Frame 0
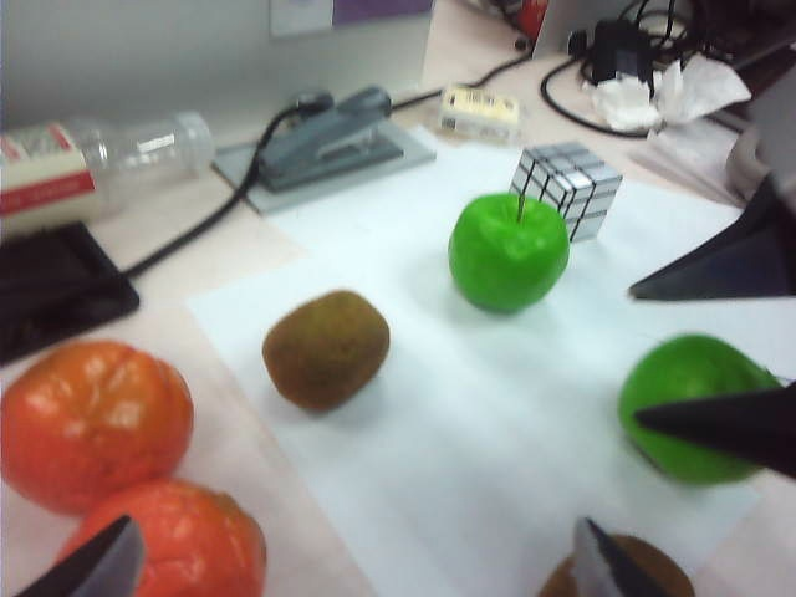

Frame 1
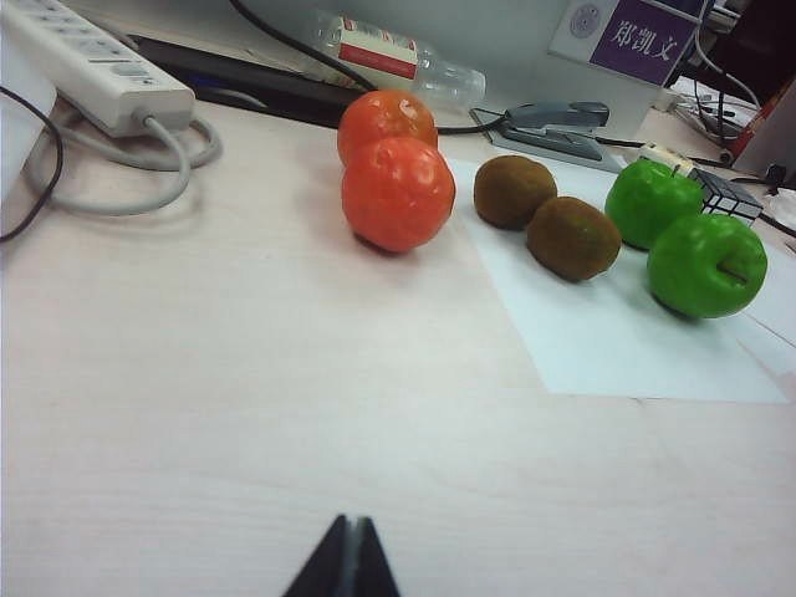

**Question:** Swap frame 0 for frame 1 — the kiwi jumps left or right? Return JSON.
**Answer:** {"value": "right"}

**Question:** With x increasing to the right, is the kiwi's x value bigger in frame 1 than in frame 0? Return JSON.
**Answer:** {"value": "yes"}

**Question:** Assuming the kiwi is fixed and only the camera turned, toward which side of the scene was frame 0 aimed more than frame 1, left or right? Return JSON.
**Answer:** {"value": "right"}

